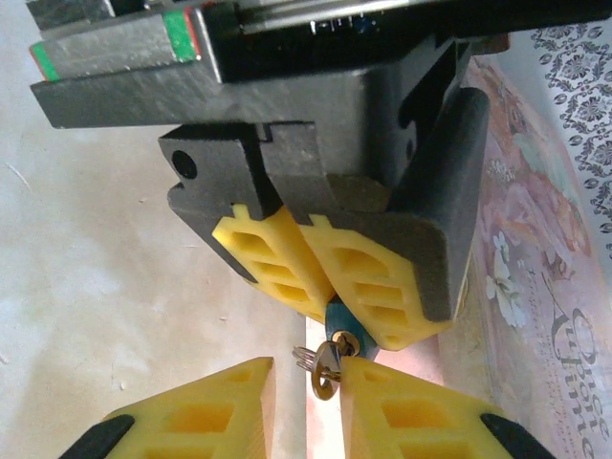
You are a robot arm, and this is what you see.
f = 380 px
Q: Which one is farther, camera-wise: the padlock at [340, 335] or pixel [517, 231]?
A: pixel [517, 231]
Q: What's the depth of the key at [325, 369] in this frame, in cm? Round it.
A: 9
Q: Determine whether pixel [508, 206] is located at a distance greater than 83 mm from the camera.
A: yep
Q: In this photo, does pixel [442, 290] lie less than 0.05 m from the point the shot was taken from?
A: nope
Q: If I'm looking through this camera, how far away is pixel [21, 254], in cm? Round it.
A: 12
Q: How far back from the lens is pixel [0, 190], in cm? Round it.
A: 12
